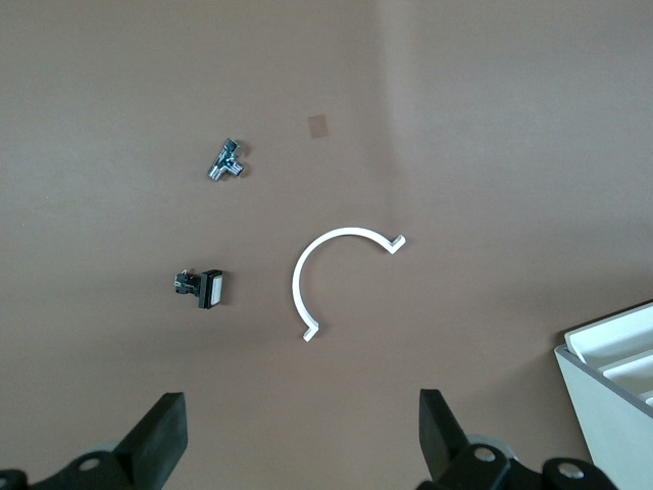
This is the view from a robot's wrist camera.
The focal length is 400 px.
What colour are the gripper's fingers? Black
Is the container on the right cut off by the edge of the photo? Yes, it runs out of view at the right edge.
Estimate the distance that separates the spot at pixel (629, 443) and the white curved strip seen at (308, 253). No need to be exact. 449 mm.
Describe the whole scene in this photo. A few small items lie spread out on a plain brownish-grey surface: a shiny metal T-shaped fitting, a small black part with a pale end, and a curved white piece. Dark gripper fingers reach in from the bottom edge. A pale container with white compartments is partly visible at the right.
